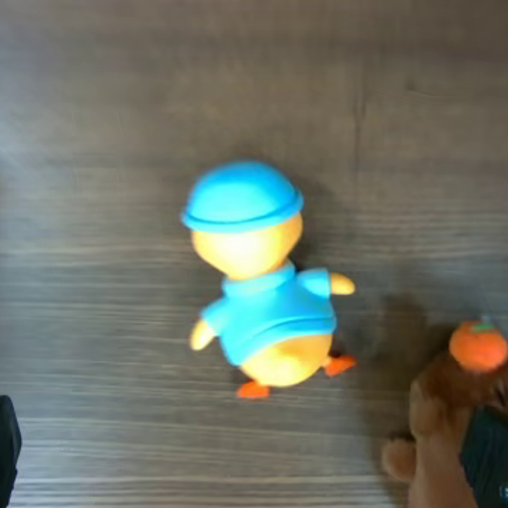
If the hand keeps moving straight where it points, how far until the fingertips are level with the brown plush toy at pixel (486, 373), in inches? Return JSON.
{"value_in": 3.4}
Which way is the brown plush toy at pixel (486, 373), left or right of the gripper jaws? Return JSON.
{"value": "right"}
